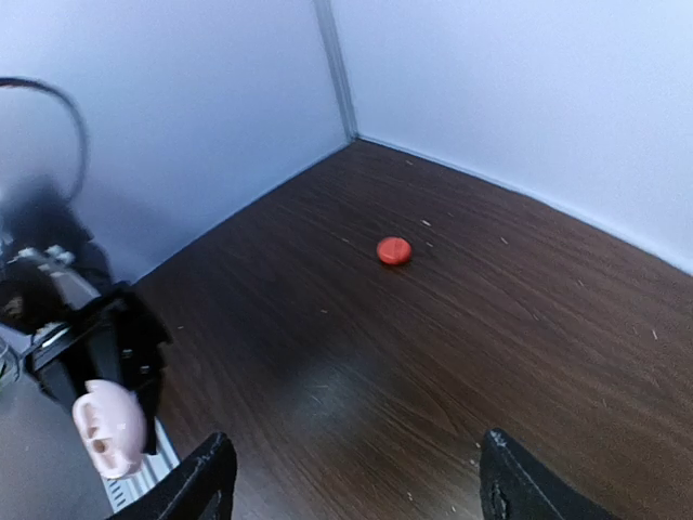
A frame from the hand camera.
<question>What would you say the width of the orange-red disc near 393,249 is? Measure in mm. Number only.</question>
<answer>52</answer>
